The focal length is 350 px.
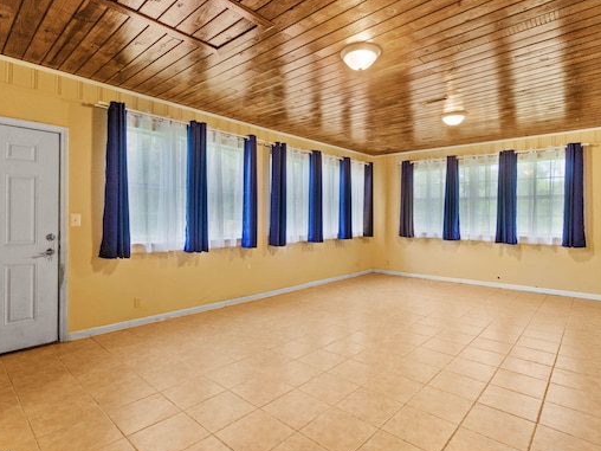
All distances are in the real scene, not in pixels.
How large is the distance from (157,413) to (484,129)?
575 centimetres

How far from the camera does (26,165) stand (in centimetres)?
345

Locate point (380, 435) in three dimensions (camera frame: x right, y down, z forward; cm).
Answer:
(49, 127, 210)

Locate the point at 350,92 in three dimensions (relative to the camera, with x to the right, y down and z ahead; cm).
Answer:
(58, -152, 401)

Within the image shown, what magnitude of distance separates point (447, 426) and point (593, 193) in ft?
16.9

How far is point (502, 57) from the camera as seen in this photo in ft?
10.1

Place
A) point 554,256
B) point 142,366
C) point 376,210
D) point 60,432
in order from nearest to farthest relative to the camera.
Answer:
point 60,432 → point 142,366 → point 554,256 → point 376,210

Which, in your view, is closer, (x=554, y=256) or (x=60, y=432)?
(x=60, y=432)

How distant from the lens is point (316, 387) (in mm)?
2694

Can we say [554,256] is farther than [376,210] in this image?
No

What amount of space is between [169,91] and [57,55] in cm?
111

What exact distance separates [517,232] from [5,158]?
23.3 feet

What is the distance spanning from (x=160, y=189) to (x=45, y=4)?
214 centimetres

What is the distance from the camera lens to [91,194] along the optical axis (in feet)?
12.7

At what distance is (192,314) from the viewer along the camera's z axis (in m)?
4.65

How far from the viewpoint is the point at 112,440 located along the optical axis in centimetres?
206

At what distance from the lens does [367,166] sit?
765 centimetres

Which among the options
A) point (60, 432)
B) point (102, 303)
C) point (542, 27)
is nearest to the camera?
point (60, 432)

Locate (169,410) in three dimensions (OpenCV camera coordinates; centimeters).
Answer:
(-88, 125, 239)

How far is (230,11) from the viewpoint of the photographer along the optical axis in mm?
2455

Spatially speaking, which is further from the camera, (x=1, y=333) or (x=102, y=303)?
(x=102, y=303)

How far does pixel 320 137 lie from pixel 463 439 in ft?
16.9

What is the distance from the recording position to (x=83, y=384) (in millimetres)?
2756
